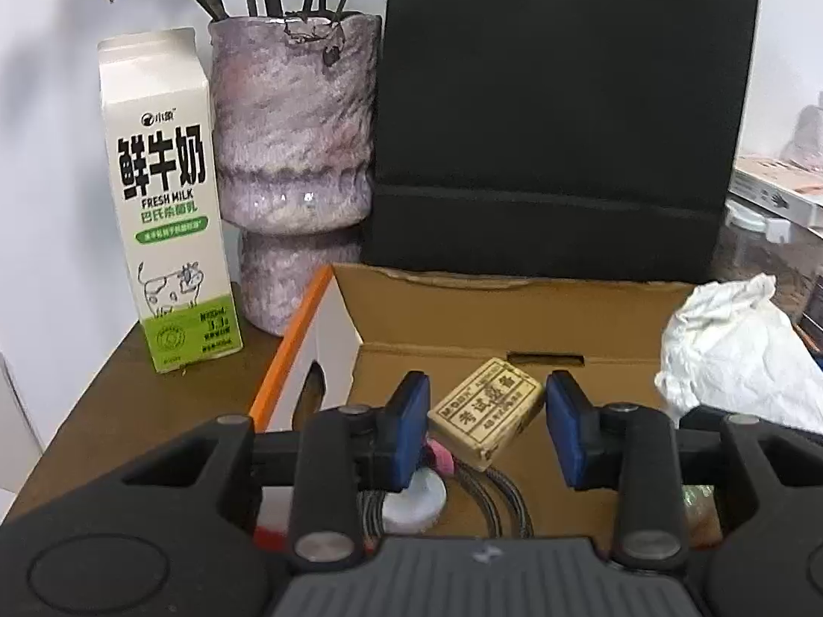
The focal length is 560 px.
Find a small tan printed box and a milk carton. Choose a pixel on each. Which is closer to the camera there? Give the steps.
Small tan printed box: at (485, 407), depth: about 14.8 cm
Milk carton: at (168, 198), depth: about 31.4 cm
Compare the depths: 14.8 < 31.4
Answer: small tan printed box
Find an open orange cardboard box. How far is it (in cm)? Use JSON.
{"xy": [492, 321], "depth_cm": 40.2}
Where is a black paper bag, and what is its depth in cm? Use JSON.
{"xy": [559, 86], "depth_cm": 35.5}
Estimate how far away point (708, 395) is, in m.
0.161
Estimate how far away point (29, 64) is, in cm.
40.1
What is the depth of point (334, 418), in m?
0.096
